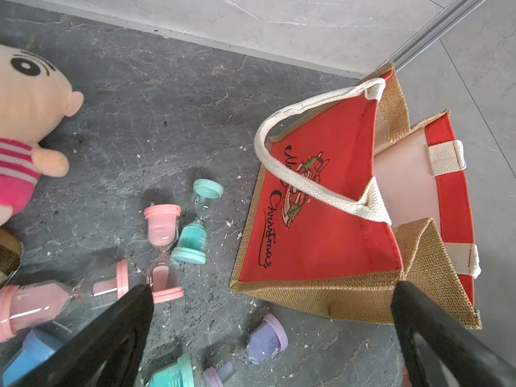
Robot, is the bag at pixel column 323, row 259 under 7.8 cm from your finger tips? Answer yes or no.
No
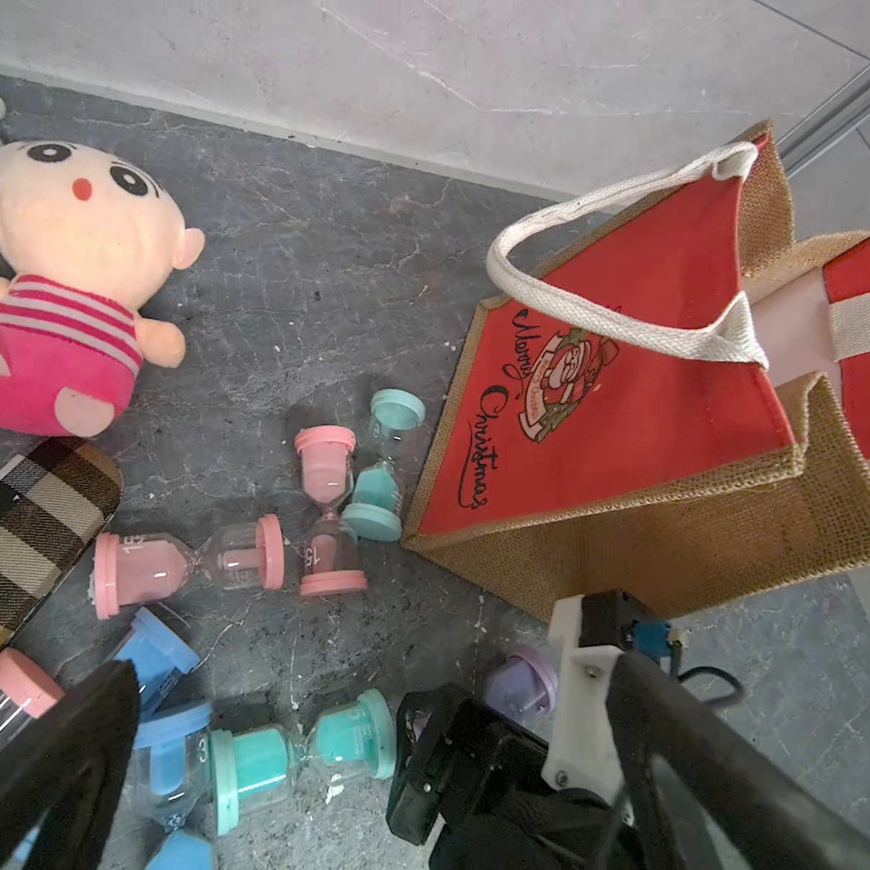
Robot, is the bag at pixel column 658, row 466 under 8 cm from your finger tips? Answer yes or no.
No
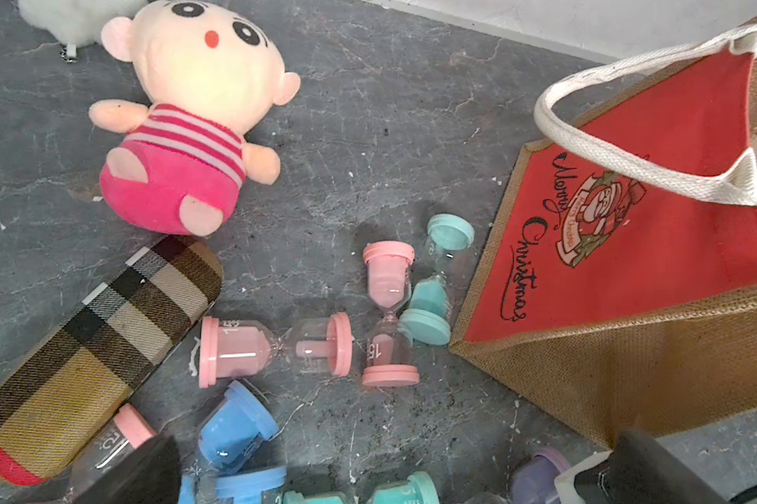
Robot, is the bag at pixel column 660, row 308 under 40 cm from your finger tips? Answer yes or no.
Yes
